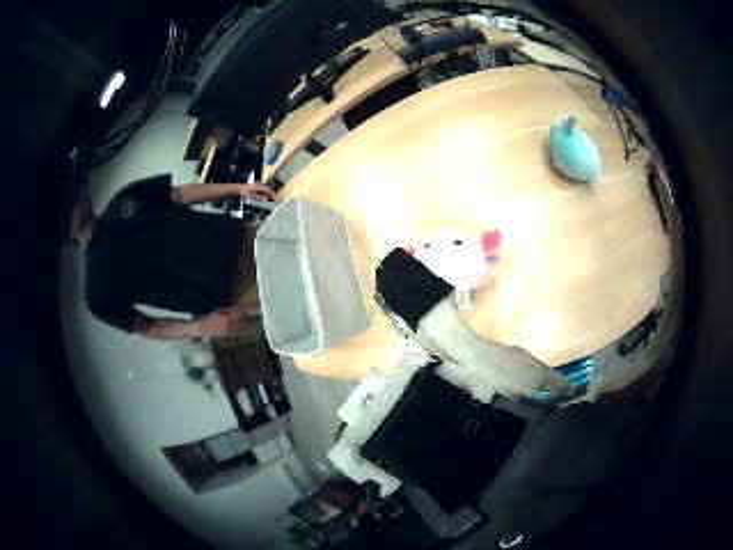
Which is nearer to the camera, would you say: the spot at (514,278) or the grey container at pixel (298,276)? the spot at (514,278)
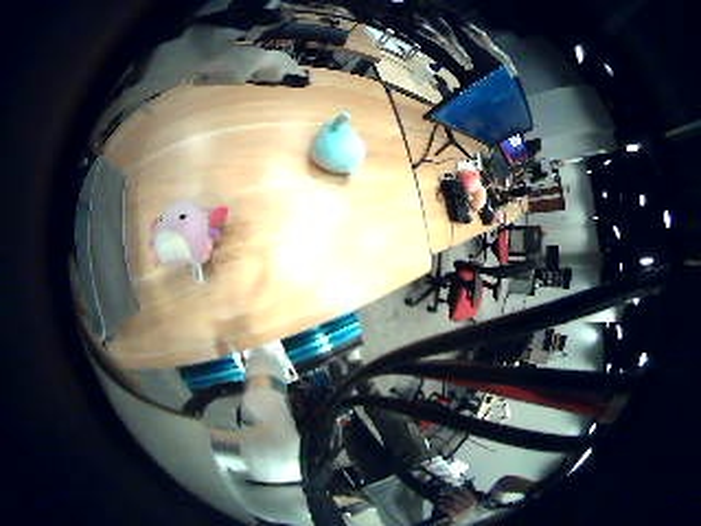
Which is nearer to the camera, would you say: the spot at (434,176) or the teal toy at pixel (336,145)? the teal toy at pixel (336,145)
